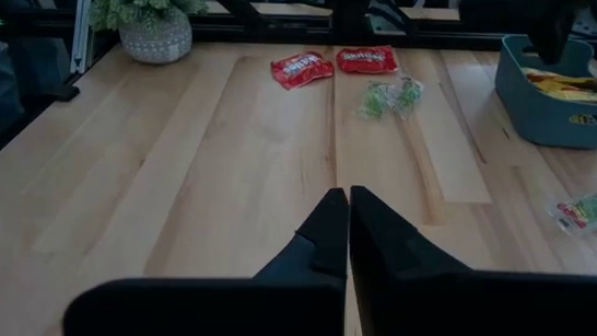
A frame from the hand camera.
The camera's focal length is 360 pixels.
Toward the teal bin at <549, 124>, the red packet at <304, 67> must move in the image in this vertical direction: down.
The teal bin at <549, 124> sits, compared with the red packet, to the right in the photo.
